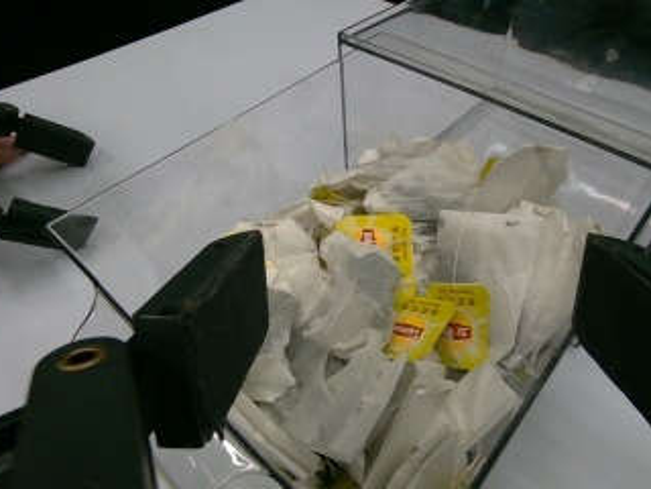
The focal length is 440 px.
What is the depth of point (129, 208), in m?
0.157
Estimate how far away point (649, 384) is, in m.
0.076
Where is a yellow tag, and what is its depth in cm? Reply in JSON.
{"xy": [464, 341], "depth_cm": 17.0}
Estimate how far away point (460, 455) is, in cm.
13.6
